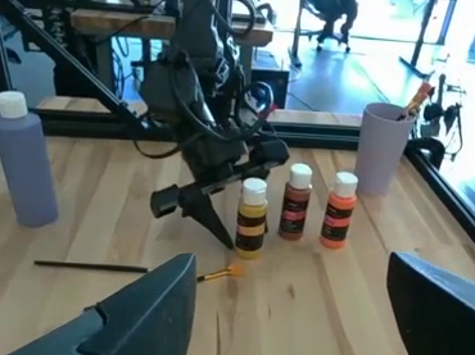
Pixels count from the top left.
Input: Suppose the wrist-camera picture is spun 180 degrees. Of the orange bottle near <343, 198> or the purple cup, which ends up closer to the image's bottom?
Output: the purple cup
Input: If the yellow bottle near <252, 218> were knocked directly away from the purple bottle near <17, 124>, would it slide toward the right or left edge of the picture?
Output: right
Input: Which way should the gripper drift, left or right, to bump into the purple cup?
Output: right
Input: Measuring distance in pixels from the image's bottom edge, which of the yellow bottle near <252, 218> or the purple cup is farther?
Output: the purple cup
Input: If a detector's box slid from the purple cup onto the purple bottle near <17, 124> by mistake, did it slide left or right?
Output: left
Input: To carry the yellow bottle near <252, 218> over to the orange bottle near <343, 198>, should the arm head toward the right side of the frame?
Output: yes
